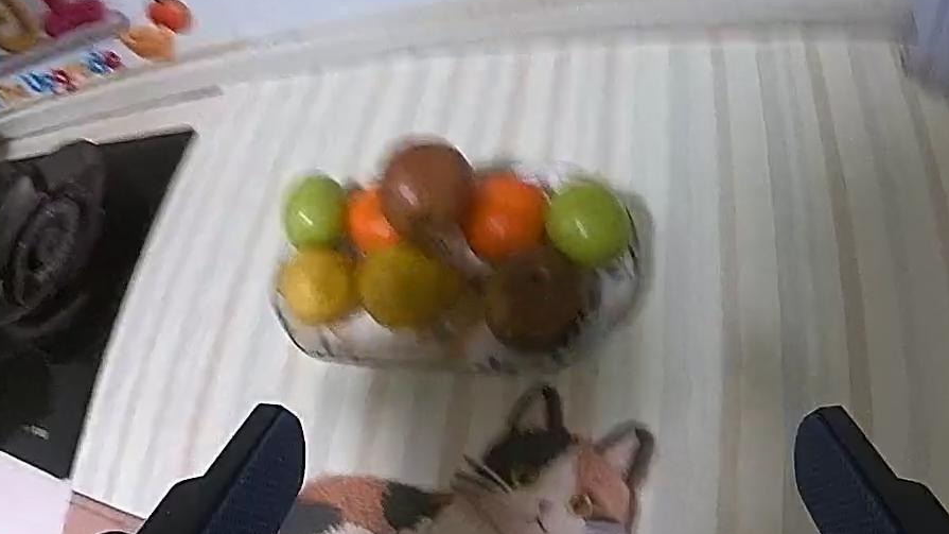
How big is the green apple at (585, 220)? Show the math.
True size ≈ 5.4 cm
Edge pixels: (569, 188), (607, 264)
Size in pixels = √((607 − 569)² + (264 − 188)²) = 85 px
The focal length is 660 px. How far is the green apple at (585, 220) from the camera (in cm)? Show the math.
Depth = focal length × true size ÷ size in pixels = 660 × 5.4 ÷ 85 = 41.9 cm
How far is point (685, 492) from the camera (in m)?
0.371
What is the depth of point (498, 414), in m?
0.424
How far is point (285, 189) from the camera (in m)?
0.578
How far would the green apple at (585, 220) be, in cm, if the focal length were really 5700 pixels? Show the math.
Depth = focal length × true size ÷ size in pixels = 5700 × 5.4 ÷ 85 = 362.1 cm
